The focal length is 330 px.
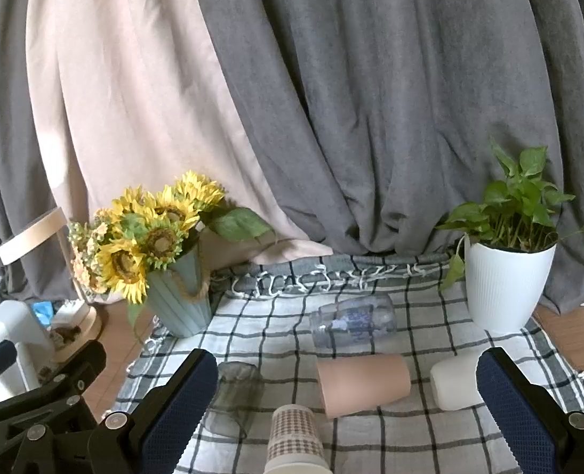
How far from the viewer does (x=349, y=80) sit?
18.69 inches

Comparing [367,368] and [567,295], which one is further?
[567,295]

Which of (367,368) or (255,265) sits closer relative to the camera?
(367,368)

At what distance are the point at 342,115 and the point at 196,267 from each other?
339 mm

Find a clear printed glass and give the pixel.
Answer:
(353, 320)

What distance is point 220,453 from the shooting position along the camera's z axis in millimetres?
337

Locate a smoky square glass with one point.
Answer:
(234, 397)

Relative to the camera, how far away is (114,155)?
1.842ft

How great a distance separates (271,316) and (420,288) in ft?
0.899

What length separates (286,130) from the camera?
495mm

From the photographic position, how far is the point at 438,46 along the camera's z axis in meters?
0.442

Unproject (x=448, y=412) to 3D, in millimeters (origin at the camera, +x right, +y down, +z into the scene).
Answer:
(182, 212, 319)

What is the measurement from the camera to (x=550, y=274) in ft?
1.386

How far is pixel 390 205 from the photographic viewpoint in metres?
0.519

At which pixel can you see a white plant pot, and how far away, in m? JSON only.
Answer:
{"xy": [508, 281], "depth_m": 0.356}

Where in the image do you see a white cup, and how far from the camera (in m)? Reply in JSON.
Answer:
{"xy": [454, 382], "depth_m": 0.304}

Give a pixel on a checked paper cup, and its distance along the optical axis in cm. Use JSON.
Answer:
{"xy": [295, 450], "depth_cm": 26.8}

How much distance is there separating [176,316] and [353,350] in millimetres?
307

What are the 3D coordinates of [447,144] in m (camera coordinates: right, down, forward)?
(0.271, -0.171, 0.522)

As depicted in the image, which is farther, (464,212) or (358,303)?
(358,303)

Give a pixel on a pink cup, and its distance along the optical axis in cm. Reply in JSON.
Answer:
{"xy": [363, 384], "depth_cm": 33.5}

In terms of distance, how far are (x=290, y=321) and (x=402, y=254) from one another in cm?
24.4

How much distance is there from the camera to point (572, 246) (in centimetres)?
37.6
